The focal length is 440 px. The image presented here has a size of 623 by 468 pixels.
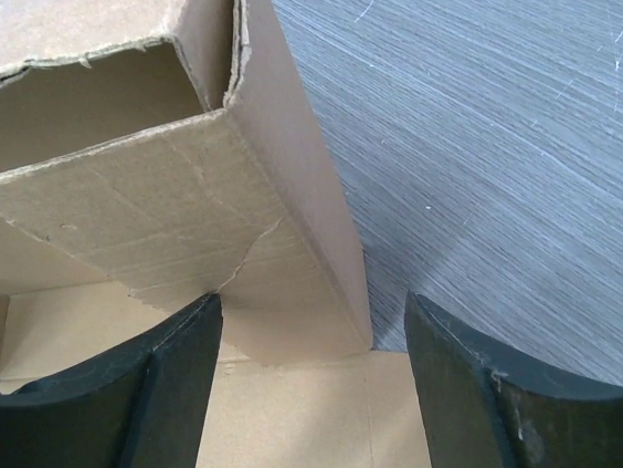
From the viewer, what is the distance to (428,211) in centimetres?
25.3

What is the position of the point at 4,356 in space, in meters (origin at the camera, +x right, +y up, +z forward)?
(-0.210, -0.084, 0.294)

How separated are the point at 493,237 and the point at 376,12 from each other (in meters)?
0.183

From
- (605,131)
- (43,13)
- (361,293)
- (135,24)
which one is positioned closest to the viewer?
(135,24)

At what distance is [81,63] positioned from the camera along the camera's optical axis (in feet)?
0.276

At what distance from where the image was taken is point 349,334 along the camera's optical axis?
0.657ft

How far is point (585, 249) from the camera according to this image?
22.4 centimetres

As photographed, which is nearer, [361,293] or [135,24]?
[135,24]

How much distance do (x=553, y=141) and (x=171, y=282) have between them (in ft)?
0.735

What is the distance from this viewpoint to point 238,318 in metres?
0.171

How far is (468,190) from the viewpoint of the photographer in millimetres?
250

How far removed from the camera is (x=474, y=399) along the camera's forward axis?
0.083 m

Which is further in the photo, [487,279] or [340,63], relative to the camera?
[340,63]

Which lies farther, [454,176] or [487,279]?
[454,176]

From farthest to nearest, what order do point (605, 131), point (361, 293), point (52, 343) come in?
point (52, 343) > point (605, 131) > point (361, 293)

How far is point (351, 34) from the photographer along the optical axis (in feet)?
1.016

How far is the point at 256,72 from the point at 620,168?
0.735 feet

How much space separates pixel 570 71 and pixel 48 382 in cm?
29.9

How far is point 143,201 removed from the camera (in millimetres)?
101

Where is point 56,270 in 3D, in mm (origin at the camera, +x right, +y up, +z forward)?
(-158, -23, 269)

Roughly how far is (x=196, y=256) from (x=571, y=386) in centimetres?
9.5

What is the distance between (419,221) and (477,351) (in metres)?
0.167

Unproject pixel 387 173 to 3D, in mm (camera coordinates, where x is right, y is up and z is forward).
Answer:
(47, 37, 267)
